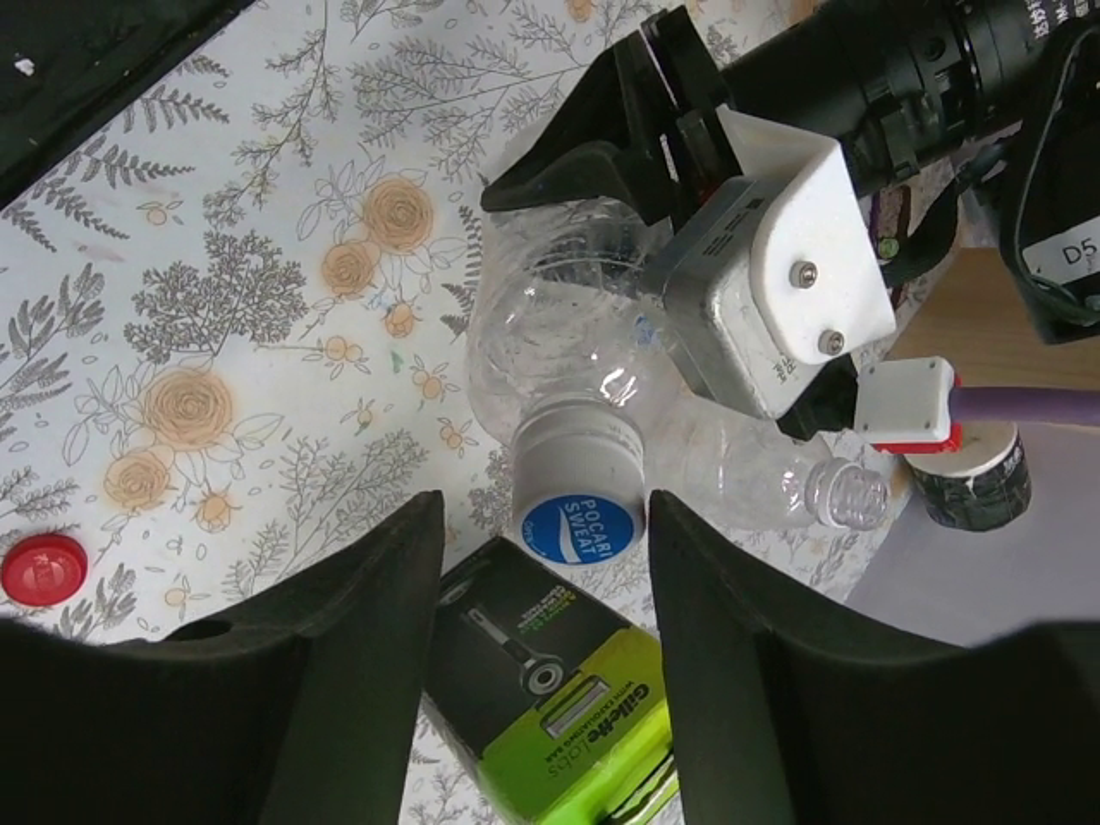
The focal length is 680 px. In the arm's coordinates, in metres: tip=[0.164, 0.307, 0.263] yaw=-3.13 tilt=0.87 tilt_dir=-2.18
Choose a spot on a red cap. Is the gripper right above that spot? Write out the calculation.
Red cap: pixel (43, 571)
Spot straight below the gripper: (544, 506)
Offset right in the picture ≈ -0.109 m
Offset up in the picture ≈ -0.079 m
Picture right, in the arm's axes = (cos(yaw), sin(yaw)) = (cos(-3.13), sin(-3.13)) = (-1.000, -0.012)
Picture up, in the arm's axes = (-sin(yaw), cos(yaw)) = (0.012, -1.000)
Move = offset right × picture right + offset up × picture up = -0.109 × (-1.000, -0.012) + (-0.079) × (0.012, -1.000) = (0.108, 0.080) m
New position = tip + move = (0.164, 0.307) + (0.108, 0.080) = (0.272, 0.387) m
Length of the move = √(0.108² + 0.080²) = 0.134 m
Lined up (within 0.02 m)? 0.134 ≥ 0.02, so no
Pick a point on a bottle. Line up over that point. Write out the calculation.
Bottle: pixel (574, 382)
Spot straight below the gripper: (544, 506)
Offset right in the picture ≈ 0.015 m
Offset up in the picture ≈ 0.025 m
Picture right, in the arm's axes = (cos(yaw), sin(yaw)) = (cos(-3.13), sin(-3.13)) = (-1.000, -0.012)
Picture up, in the arm's axes = (-sin(yaw), cos(yaw)) = (0.012, -1.000)
Move = offset right × picture right + offset up × picture up = 0.015 × (-1.000, -0.012) + 0.025 × (0.012, -1.000) = (-0.015, -0.025) m
New position = tip + move = (0.164, 0.307) + (-0.015, -0.025) = (0.149, 0.282) m
Length of the move = √((-0.015)² + (-0.025)²) = 0.029 m
Already lined up (within 0.02 m)? 0.029 ≥ 0.02, so no
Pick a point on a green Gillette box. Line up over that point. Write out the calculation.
Green Gillette box: pixel (543, 695)
Spot straight below the gripper: (544, 506)
Offset right in the picture ≈ 0.077 m
Offset up in the picture ≈ -0.140 m
Picture right, in the arm's axes = (cos(yaw), sin(yaw)) = (cos(-3.13), sin(-3.13)) = (-1.000, -0.012)
Picture up, in the arm's axes = (-sin(yaw), cos(yaw)) = (0.012, -1.000)
Move = offset right × picture right + offset up × picture up = 0.077 × (-1.000, -0.012) + (-0.140) × (0.012, -1.000) = (-0.079, 0.139) m
New position = tip + move = (0.164, 0.307) + (-0.079, 0.139) = (0.085, 0.446) m
Length of the move = √((-0.079)² + 0.139²) = 0.160 m
Already lined up (within 0.02 m)? 0.160 ≥ 0.02, so no
